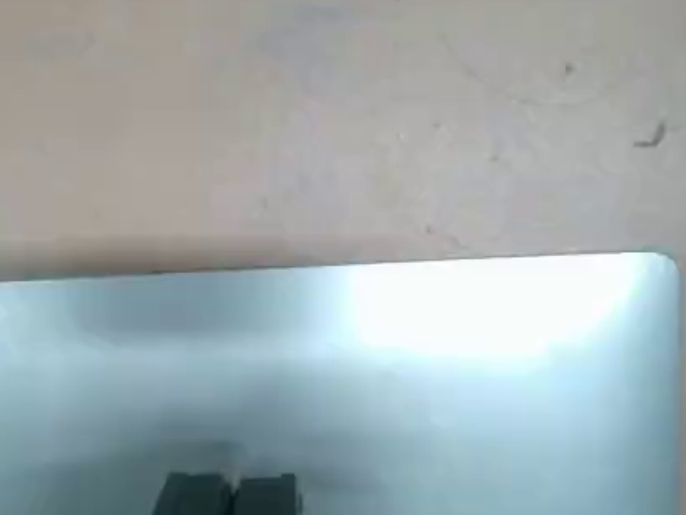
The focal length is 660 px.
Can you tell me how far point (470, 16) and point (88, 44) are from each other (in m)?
0.128

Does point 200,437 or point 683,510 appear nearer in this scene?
point 200,437

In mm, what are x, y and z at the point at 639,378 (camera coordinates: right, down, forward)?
(100, 42, 231)

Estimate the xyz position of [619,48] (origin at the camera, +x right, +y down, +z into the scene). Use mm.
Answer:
(91, -69, 233)

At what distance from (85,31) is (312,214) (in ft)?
0.322

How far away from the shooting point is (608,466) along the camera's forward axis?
231mm

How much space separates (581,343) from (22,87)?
0.684 ft

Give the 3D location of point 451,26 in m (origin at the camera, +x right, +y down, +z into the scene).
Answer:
(0.035, -0.076, 0.228)

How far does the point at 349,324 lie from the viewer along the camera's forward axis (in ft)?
0.729

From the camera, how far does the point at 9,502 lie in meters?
0.214

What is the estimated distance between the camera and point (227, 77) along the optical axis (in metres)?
0.222

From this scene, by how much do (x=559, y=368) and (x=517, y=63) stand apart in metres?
0.103

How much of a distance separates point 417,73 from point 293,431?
128 mm

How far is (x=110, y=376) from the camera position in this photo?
0.216m

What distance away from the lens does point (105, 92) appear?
0.718 feet

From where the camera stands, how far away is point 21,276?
21.7cm

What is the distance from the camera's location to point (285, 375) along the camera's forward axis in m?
0.221

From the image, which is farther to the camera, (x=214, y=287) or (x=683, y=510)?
(x=683, y=510)

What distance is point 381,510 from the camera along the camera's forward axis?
22.5cm

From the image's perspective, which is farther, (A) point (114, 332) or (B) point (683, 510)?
(B) point (683, 510)

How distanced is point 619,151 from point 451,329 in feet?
0.270
